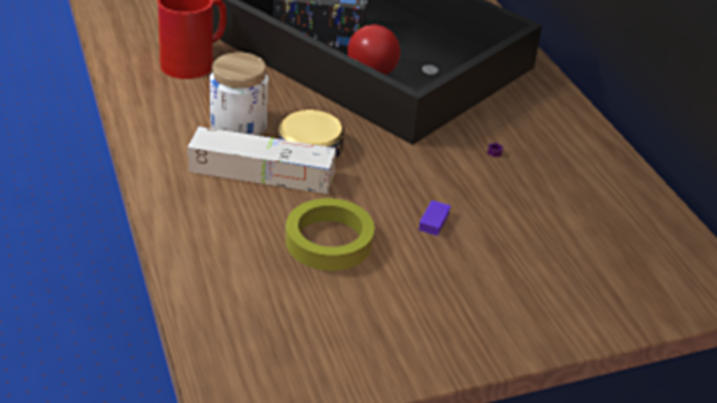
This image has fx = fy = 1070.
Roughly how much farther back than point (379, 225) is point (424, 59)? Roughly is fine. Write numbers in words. thirty-two centimetres
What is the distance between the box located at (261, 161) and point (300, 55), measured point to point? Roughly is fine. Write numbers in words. twenty-five centimetres
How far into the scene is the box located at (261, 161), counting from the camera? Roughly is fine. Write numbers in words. one hundred thirty-two centimetres
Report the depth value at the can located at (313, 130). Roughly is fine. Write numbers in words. one hundred thirty-nine centimetres
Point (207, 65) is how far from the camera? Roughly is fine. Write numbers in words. one hundred fifty-three centimetres
